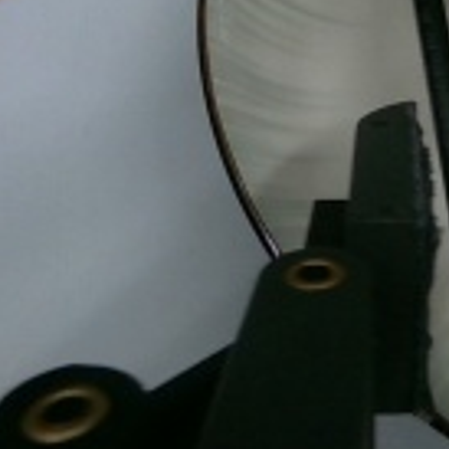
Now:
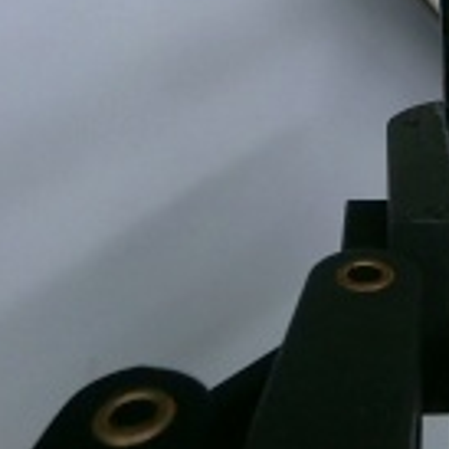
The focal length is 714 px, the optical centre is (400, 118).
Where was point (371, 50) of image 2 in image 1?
hidden
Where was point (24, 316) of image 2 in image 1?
out of view
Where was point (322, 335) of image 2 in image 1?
on the gripper
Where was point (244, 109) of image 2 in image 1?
hidden
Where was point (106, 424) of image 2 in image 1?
on the gripper
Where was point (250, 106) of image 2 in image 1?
hidden
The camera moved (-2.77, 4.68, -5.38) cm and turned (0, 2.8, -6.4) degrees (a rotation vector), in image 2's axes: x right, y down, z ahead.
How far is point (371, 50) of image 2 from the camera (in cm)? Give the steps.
Same point in image 1: hidden, so can't triangulate
Estimated depth ≈ 18.9 cm
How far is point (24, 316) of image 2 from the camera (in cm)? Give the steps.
Same point in image 1: out of view, so can't triangulate
Estimated depth ≈ 15.3 cm
